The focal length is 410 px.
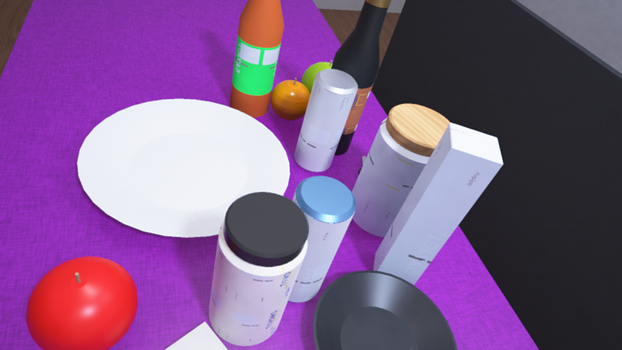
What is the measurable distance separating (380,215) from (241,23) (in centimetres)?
30.4

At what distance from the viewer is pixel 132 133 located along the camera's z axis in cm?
52.0

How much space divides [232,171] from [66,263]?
233 mm

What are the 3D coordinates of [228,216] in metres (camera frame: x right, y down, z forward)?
(-0.060, 0.030, 0.296)

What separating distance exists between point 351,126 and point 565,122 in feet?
1.301

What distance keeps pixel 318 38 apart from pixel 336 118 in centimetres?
44.1

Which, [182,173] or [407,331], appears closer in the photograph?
[407,331]

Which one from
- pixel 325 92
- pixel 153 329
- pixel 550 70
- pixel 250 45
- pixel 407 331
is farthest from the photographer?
pixel 550 70

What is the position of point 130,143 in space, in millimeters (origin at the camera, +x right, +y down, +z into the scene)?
(-224, -39, 511)

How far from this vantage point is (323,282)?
0.439 meters

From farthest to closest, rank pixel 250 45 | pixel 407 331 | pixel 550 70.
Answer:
pixel 550 70
pixel 250 45
pixel 407 331

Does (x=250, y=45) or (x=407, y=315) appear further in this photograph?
(x=250, y=45)

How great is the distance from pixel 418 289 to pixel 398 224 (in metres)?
0.076

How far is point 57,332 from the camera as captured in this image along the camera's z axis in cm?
29.0

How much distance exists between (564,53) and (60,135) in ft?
2.553

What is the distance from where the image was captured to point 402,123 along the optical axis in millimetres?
426

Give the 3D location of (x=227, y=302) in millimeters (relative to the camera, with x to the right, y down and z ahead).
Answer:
(-66, 101, 325)

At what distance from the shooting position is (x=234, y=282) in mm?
303

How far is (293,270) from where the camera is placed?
0.303 metres

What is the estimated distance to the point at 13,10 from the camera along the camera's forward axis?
2168 millimetres

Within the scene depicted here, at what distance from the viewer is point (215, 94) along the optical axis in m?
0.643

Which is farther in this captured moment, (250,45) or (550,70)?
(550,70)

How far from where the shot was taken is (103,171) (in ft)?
1.508
